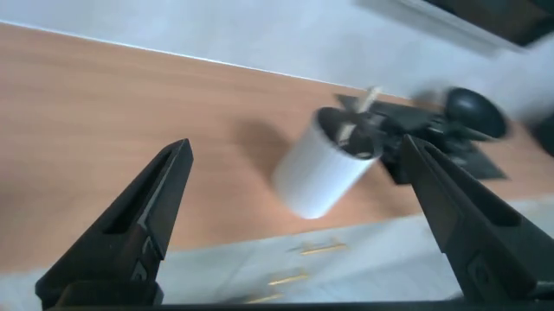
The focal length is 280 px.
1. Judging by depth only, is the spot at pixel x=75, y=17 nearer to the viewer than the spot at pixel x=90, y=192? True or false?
False
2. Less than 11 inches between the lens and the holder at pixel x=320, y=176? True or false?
False
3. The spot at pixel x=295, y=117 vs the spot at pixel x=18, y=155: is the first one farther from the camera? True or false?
True
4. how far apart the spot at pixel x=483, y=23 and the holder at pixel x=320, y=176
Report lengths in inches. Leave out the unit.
31.6
